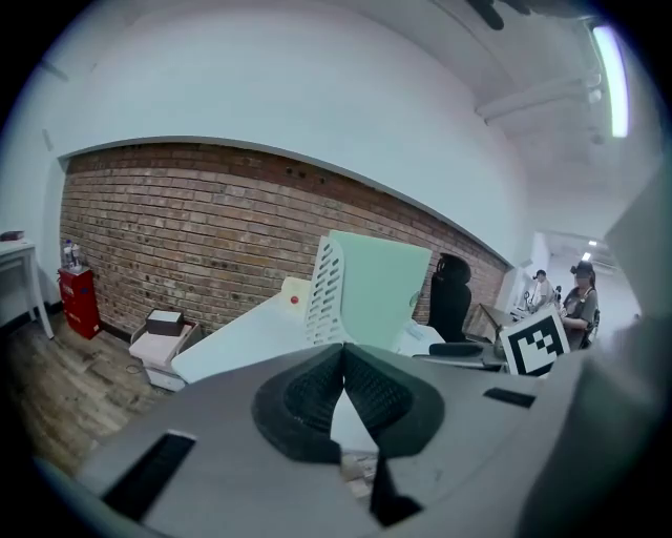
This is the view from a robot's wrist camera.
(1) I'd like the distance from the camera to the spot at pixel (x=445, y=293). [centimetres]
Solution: 88.5 cm.
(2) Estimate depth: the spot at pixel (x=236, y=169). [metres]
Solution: Close to 0.681 m.
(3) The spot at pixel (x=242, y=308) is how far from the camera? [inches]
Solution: Close to 33.6 in.
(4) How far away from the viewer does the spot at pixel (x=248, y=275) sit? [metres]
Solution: About 0.827 m from the camera.
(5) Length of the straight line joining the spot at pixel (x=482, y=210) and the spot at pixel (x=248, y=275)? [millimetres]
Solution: About 1974 mm, straight-line.
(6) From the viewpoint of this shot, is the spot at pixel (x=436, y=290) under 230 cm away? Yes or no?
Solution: Yes
